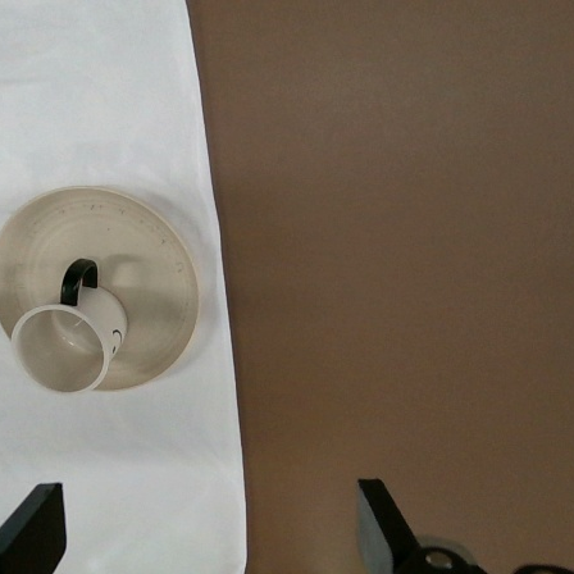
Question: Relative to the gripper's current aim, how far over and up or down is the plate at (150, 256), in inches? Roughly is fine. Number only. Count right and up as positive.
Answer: (-3, 3)

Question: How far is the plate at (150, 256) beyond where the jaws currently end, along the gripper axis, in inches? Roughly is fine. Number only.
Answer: 15

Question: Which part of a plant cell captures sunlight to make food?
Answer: The chloroplast captures sunlight to make food.

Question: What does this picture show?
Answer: A white mug with a black handle lies on its side on a round cream-colored plate, which rests on a white cloth over a brown surface, with dark gripper fingers at the bottom edge.

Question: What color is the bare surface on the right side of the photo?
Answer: It is brown.

